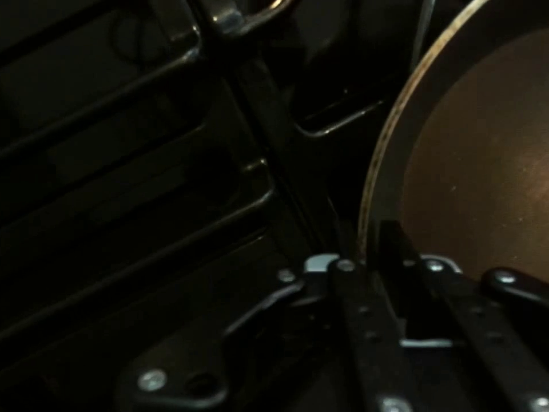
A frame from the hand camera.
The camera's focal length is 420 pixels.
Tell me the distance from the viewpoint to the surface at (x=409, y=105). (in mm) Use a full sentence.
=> The surface at (x=409, y=105) has a depth from the camera of 151 mm.
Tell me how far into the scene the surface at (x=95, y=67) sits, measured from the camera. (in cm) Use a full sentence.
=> The camera sees the surface at (x=95, y=67) at a depth of 18.5 cm.
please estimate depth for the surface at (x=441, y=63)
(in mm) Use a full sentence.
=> In camera coordinates, the surface at (x=441, y=63) has a depth of 151 mm.
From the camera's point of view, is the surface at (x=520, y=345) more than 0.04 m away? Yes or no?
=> yes
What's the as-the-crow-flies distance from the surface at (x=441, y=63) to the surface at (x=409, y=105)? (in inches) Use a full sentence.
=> Between the surface at (x=441, y=63) and the surface at (x=409, y=105), the distance is 0.8 in.
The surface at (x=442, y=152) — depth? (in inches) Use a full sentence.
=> The surface at (x=442, y=152) is at a depth of 7.0 in.
